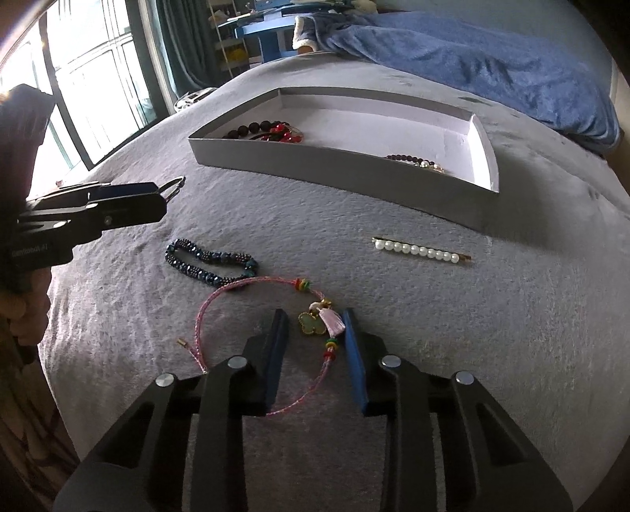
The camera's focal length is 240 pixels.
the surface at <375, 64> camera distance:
67.4 cm
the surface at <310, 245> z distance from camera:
15.2 cm
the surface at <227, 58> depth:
145.2 cm
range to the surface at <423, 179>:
14.1 cm
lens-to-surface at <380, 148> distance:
22.2 cm
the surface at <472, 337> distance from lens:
10.3 cm
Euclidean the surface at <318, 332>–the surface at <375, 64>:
98.0 cm
